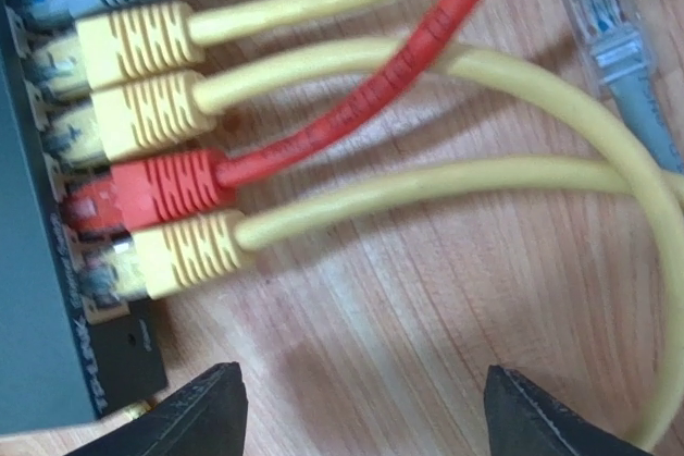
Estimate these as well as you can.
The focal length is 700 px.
the red plug at pixel (160, 189) width estimate (inches): 0.5
